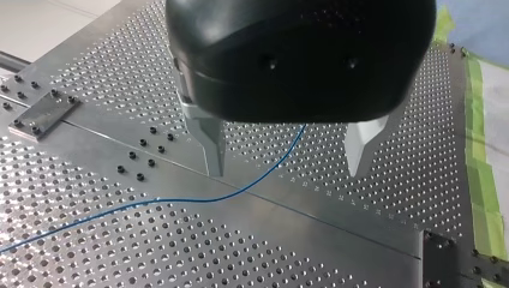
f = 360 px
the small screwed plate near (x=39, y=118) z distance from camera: 55.1cm
